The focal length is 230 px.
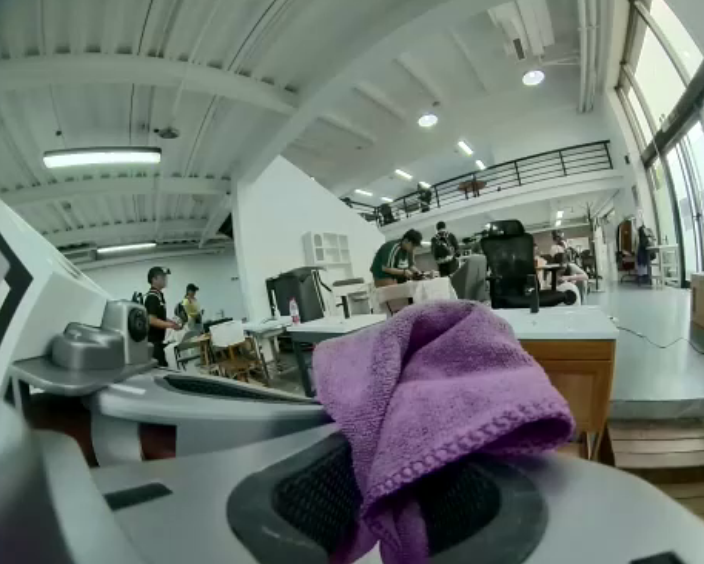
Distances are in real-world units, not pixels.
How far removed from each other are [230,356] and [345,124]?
4.870 m

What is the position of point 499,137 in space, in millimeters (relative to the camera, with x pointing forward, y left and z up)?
(4796, -3606, 3829)

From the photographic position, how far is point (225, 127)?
220.4 cm

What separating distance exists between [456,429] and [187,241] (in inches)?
236.89

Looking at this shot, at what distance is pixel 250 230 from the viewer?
10.674 feet

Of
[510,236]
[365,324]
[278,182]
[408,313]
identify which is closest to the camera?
[408,313]

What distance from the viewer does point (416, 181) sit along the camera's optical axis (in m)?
6.653

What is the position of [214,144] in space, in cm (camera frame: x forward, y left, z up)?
(243.0, 162.9, 161.9)

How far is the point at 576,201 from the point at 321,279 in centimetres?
609.7

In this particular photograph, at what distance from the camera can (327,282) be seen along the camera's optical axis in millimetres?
3412

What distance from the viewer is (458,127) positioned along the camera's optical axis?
4898 mm

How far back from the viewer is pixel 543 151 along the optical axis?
14.042 feet

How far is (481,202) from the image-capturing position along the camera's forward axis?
554.8 centimetres

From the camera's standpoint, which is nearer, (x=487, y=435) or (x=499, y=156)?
(x=487, y=435)

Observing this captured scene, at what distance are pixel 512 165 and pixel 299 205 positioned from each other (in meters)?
5.298

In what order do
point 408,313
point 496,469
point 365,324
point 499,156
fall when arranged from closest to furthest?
1. point 496,469
2. point 408,313
3. point 365,324
4. point 499,156

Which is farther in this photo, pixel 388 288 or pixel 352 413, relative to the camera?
pixel 388 288

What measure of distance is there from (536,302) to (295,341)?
5.380 feet

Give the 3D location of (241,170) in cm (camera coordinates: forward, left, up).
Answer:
(293.2, 149.9, 149.5)

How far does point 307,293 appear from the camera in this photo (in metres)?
2.978

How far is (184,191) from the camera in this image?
9.428 ft

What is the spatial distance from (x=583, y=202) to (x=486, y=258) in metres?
5.121

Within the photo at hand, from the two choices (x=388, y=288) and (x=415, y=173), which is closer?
(x=388, y=288)
